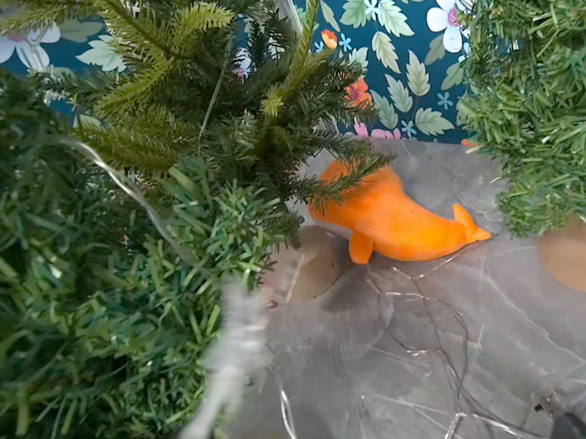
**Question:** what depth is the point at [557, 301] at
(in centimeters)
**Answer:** 31.6

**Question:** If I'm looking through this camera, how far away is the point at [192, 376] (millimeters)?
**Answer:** 172

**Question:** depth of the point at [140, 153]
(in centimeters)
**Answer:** 29.6

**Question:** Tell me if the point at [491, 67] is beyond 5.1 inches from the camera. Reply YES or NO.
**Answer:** YES

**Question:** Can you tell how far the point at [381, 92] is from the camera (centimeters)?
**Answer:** 67.9

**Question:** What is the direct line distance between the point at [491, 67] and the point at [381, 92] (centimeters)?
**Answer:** 45.1

